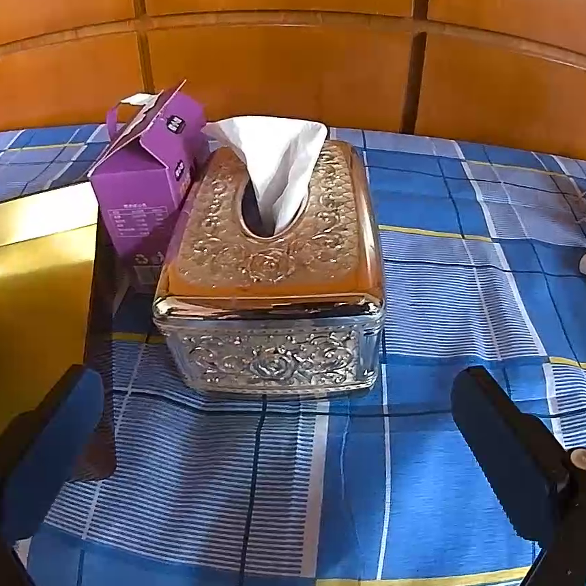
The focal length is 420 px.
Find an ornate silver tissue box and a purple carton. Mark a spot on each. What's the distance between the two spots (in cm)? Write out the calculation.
Ornate silver tissue box: pixel (285, 314), depth ≈ 19.6 cm
Purple carton: pixel (141, 178), depth ≈ 25.8 cm
Difference in the image plane ≈ 11.8 cm
Depth difference = 25.8 − 19.6 = 6.2 cm
Distance = √(difference in the image plane² + depth difference²) = √(11.8² + 6.2²) = 13.3 cm
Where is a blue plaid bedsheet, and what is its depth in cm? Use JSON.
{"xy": [346, 526], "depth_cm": 18.7}
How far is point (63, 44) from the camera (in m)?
0.541
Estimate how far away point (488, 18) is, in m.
0.457
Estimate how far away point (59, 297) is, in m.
0.337
